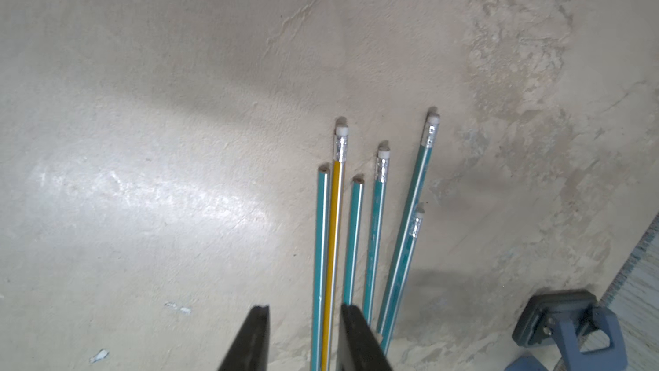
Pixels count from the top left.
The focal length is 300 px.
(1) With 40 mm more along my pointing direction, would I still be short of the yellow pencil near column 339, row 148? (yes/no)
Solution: Yes.
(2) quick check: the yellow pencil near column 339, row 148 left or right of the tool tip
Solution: Right, I think.
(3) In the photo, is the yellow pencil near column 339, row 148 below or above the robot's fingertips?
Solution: The yellow pencil near column 339, row 148 appears above the robot's fingertips in the photo.
